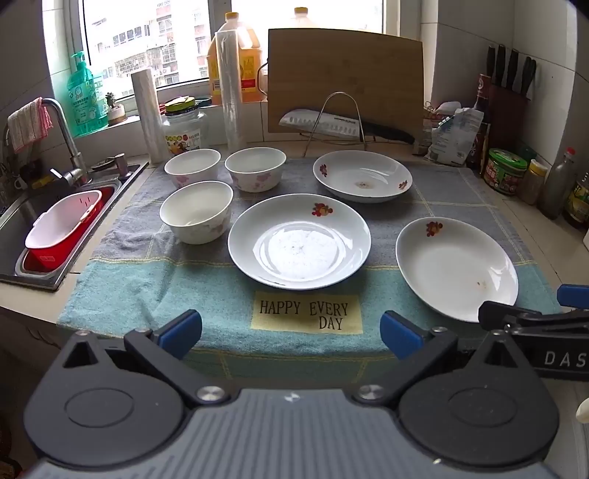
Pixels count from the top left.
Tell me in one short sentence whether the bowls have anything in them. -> The bowls are empty.
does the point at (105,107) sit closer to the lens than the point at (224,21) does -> No.
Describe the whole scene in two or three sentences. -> A kitchen counter by a window is covered with a grey and teal cloth that holds white floral plates and bowls. A sink with a red and pink basket is on the left, while a wooden board, a cleaver and various jars and bottles line the back and right. Black gripper parts with blue tips appear along the bottom and right edges.
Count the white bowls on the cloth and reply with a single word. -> Three
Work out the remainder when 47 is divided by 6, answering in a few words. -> The remainder is 5.
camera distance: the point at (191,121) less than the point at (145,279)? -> No.
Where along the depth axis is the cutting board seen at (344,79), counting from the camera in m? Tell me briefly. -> Roughly 0.446 metres from the viewpoint.
